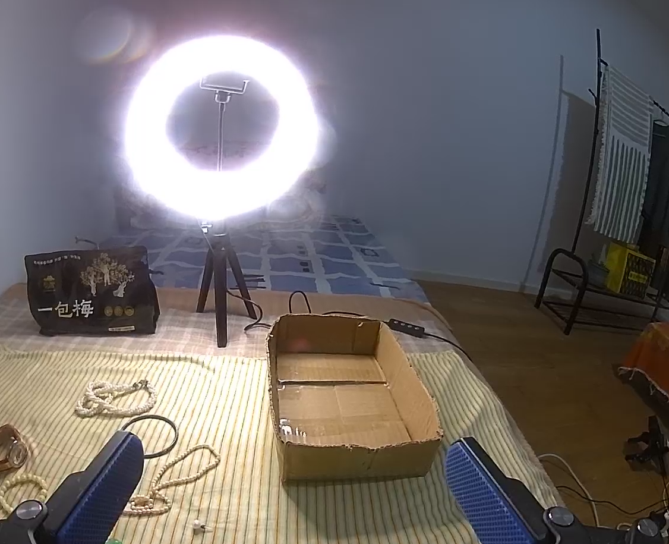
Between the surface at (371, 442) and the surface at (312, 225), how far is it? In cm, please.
122.5 centimetres
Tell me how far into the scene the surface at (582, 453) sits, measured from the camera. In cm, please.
82.4 centimetres
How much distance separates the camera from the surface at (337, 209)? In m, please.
1.884 metres
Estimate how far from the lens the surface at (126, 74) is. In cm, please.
111.8 centimetres
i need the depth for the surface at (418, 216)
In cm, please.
195.6 centimetres
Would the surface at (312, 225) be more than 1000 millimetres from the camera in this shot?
Yep
